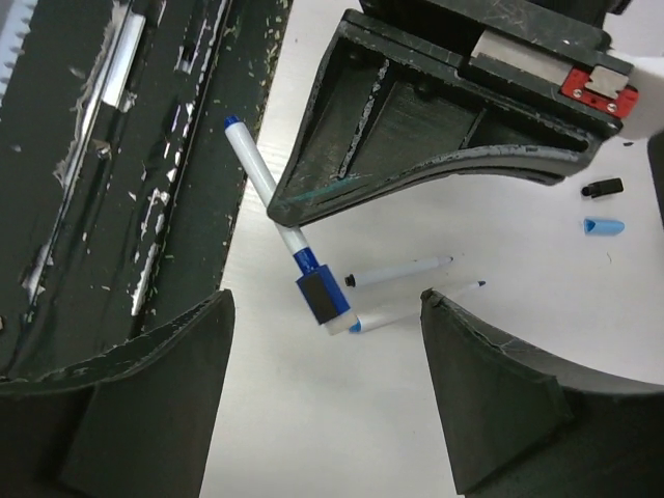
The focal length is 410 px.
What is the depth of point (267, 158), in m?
0.289
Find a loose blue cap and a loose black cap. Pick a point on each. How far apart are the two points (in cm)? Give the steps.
Loose blue cap: pixel (603, 225), depth ≈ 33.1 cm
Loose black cap: pixel (602, 186), depth ≈ 33.4 cm
Difference in the image plane ≈ 3.3 cm
Depth difference = 33.4 - 33.1 = 0.3 cm
Straight-line distance = sqrt(difference in the image plane^2 + depth difference^2) = sqrt(3.3^2 + 0.3^2) = 3.3 cm
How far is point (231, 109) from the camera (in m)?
0.297
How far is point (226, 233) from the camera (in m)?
0.286
